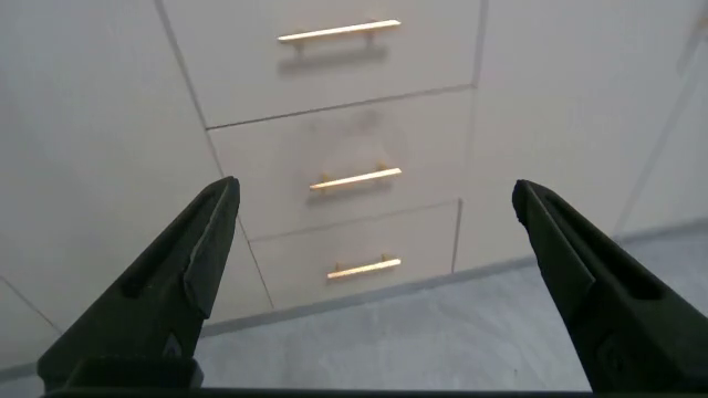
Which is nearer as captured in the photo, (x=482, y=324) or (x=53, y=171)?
(x=53, y=171)

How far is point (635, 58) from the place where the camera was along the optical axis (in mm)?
603

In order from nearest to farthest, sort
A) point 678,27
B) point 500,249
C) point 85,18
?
point 85,18
point 678,27
point 500,249

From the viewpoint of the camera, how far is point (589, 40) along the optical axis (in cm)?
56.6

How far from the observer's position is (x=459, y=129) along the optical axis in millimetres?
616

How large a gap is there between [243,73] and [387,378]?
602 millimetres

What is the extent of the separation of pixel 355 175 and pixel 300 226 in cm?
14.4

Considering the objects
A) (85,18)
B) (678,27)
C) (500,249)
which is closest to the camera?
(85,18)

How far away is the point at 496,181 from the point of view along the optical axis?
70.9 centimetres

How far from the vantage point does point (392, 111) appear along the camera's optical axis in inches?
22.24

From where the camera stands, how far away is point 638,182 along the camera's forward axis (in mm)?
812

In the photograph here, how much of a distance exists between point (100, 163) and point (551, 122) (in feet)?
2.423

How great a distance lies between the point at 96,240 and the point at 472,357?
719mm

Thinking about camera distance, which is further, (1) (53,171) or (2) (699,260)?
(2) (699,260)

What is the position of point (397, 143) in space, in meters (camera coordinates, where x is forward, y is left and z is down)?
(0.606, -0.075, -0.092)

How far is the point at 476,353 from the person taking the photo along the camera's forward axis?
72.3 centimetres

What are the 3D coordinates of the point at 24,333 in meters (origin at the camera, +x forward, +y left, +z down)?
(0.694, 0.632, 0.262)

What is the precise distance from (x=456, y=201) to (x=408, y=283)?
25.5cm

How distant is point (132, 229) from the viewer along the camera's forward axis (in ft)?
1.964

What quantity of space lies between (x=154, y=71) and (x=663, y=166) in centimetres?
100.5

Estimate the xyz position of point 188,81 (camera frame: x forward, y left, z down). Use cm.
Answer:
(47.5, 21.6, -15.4)

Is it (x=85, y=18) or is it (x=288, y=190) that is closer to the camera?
(x=85, y=18)

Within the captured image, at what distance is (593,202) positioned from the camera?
817 millimetres
